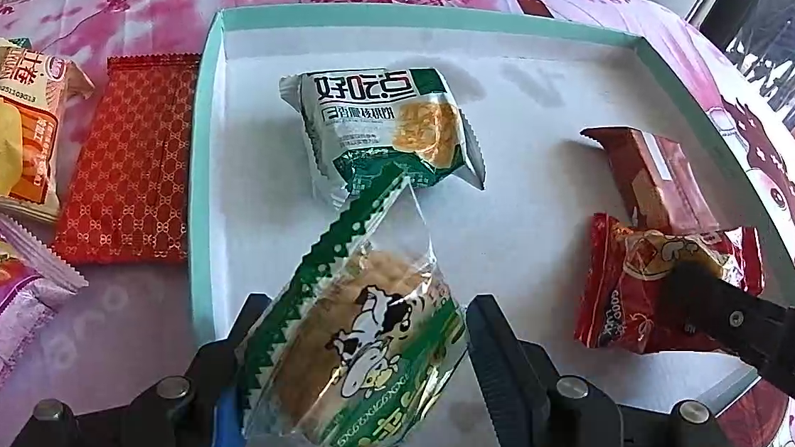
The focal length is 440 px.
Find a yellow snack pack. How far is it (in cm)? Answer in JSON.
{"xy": [11, 151], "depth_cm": 12.8}
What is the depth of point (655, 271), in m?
0.135
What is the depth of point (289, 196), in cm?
17.2
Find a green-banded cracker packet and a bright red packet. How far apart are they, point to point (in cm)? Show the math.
Green-banded cracker packet: pixel (363, 119), depth ≈ 16.5 cm
Bright red packet: pixel (126, 209), depth ≈ 14.7 cm
Gap in the image plane ≈ 9.6 cm
Depth gap = 16.5 - 14.7 = 1.8 cm
Total distance = sqrt(gap in the image plane^2 + depth gap^2) = sqrt(9.6^2 + 1.8^2) = 9.8 cm
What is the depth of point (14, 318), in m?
0.103
